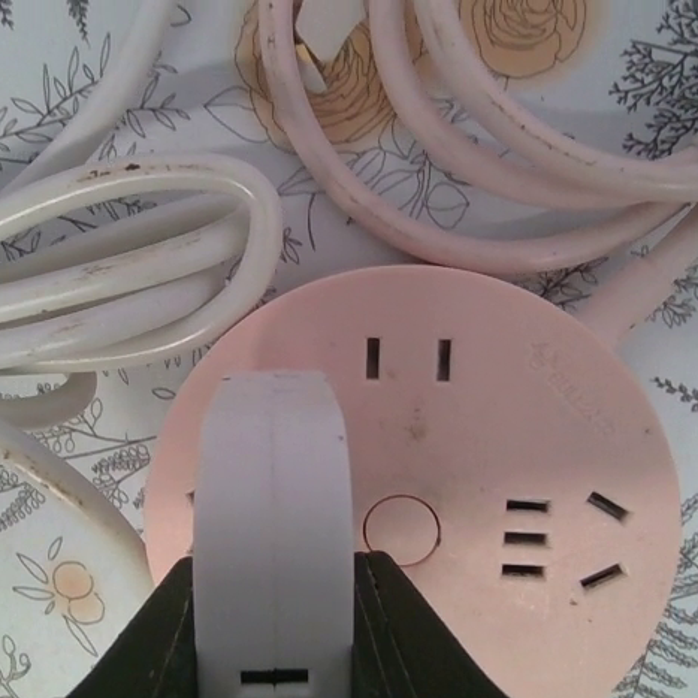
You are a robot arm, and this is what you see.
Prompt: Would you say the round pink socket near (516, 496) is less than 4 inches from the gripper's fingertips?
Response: Yes

